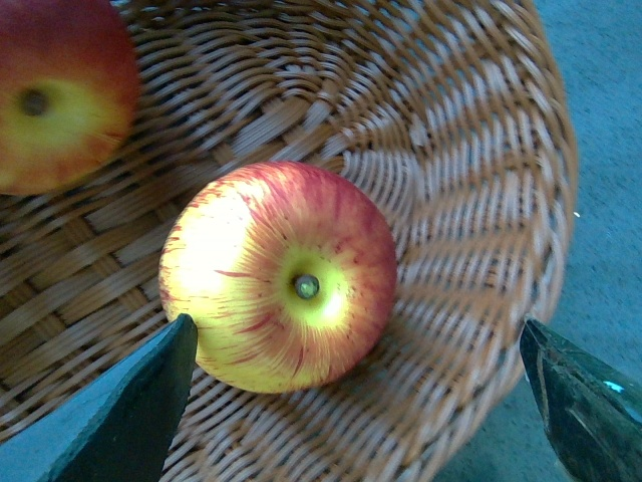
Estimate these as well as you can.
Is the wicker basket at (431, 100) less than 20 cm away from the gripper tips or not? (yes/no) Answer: Yes.
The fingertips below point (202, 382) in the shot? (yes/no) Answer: No.
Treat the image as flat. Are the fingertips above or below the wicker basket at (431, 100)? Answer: Below.
